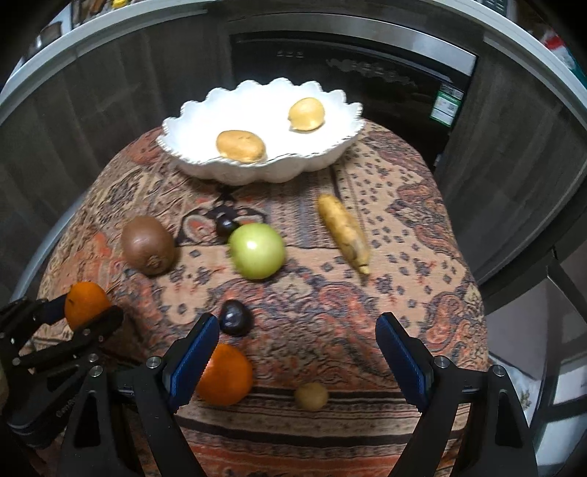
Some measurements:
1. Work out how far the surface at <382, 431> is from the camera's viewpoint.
Around 12.6cm.
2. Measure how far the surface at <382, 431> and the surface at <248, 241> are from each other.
Around 18.8cm.
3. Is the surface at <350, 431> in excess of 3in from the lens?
Yes.
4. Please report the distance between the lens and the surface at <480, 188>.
Around 36.6cm.
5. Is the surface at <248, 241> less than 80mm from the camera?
No.
